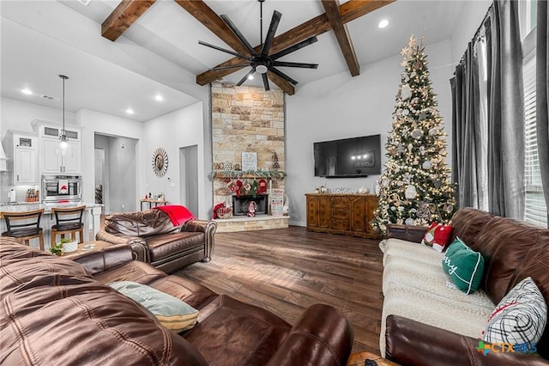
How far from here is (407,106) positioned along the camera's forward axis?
3.31 metres

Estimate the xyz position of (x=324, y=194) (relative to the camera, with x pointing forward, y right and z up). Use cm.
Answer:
(495, 117, -27)

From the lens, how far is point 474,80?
256 cm

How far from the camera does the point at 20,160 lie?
484cm

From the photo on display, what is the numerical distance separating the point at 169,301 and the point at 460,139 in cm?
408

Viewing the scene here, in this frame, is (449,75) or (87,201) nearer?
(449,75)

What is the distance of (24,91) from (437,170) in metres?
8.22

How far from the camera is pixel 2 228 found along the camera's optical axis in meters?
2.97

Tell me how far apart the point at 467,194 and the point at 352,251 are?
1772 mm

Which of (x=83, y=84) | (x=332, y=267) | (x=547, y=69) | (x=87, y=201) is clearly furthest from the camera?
(x=87, y=201)

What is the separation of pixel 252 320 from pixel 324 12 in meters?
4.27

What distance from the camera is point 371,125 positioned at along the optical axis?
4902mm

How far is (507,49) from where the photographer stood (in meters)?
1.80

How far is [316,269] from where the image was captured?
2910 millimetres

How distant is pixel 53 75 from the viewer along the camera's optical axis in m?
4.05

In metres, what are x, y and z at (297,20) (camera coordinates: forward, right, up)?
(3.60, 0.38, 2.74)

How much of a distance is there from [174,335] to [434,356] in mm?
837

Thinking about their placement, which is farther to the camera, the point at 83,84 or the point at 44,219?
the point at 83,84

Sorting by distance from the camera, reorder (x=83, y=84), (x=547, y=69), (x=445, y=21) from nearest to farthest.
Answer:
(x=547, y=69), (x=445, y=21), (x=83, y=84)

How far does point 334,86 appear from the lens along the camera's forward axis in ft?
17.8

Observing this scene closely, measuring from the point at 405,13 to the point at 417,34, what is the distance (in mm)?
739

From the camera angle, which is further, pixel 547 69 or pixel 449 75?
pixel 449 75

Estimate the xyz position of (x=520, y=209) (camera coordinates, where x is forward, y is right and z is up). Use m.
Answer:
(1.71, 1.97, -0.21)
